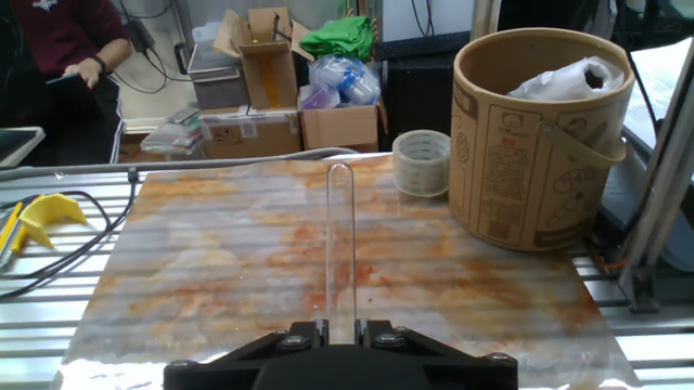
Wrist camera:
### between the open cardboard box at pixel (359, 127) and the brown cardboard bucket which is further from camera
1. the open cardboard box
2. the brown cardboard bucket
1. the open cardboard box

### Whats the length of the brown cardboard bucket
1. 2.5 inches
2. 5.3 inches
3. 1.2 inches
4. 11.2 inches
4. 11.2 inches

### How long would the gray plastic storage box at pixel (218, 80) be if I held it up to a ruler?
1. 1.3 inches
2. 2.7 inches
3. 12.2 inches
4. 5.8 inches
3. 12.2 inches

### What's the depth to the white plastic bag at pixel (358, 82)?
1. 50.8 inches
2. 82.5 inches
2. 82.5 inches

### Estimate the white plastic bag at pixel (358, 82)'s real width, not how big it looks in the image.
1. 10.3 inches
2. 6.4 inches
2. 6.4 inches

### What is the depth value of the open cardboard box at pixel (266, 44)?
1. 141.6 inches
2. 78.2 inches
2. 78.2 inches

